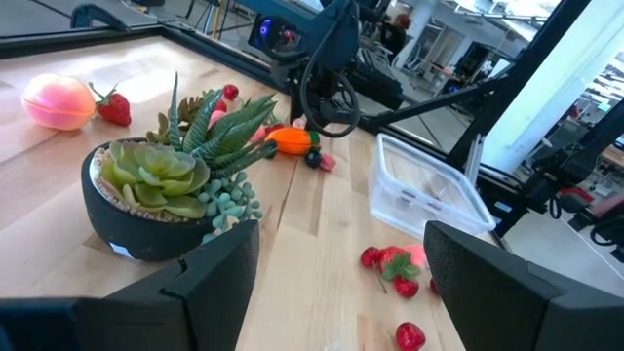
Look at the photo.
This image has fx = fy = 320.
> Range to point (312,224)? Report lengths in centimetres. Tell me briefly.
Somewhere near 34.6cm.
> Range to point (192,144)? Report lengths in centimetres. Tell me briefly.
Somewhere near 20.9cm.
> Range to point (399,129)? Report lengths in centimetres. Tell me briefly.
Somewhere near 75.4cm.
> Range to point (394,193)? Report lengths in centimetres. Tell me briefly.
Somewhere near 38.9cm.
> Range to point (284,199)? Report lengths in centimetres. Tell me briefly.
Somewhere near 36.3cm.
